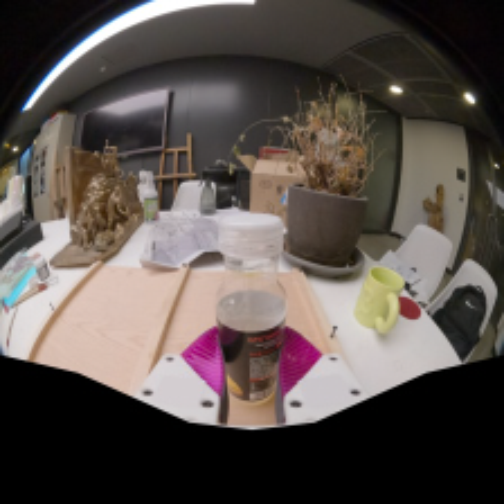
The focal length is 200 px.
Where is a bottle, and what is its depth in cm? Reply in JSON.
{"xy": [250, 300], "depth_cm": 10.0}
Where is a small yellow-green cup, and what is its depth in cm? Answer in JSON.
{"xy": [376, 307], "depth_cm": 28.7}
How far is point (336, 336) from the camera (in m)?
0.295
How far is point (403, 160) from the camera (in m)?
2.648
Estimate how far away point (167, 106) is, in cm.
174.3
